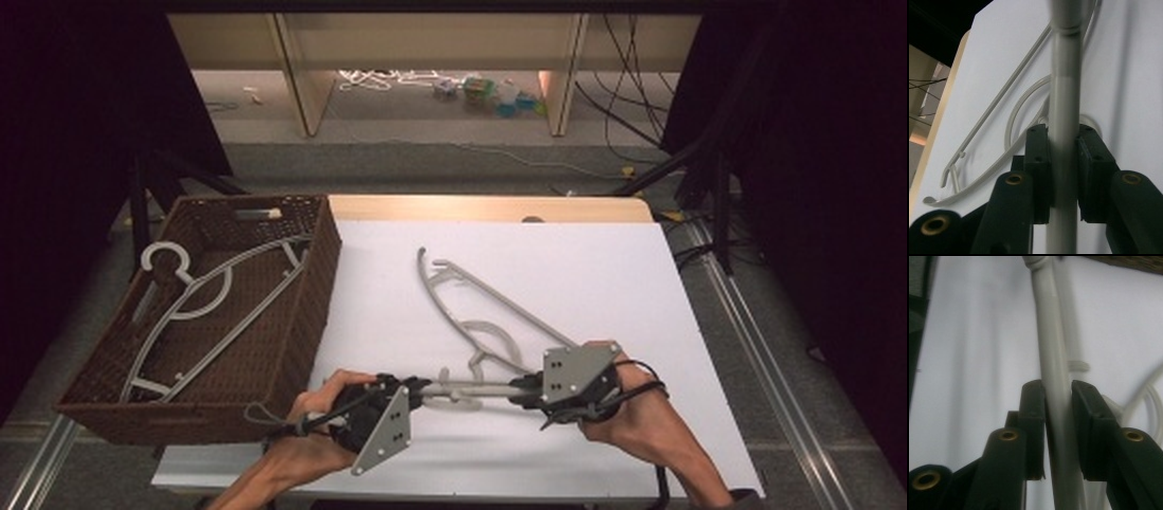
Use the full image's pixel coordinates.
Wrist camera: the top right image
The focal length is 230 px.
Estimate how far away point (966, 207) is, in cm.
31.6
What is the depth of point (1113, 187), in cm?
7.0
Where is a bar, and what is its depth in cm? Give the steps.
Position in the image: (1063, 106)
Edge pixels: (1049, 126), (1077, 127)
Apparent size = sqrt((1077 - 1049)^2 + (127 - 126)^2) = 28 px
Real size ≈ 1.2 cm
Depth = focal length * real size / apparent size = 230 * 1.2 / 28 = 9.9 cm
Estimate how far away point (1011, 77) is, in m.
0.340
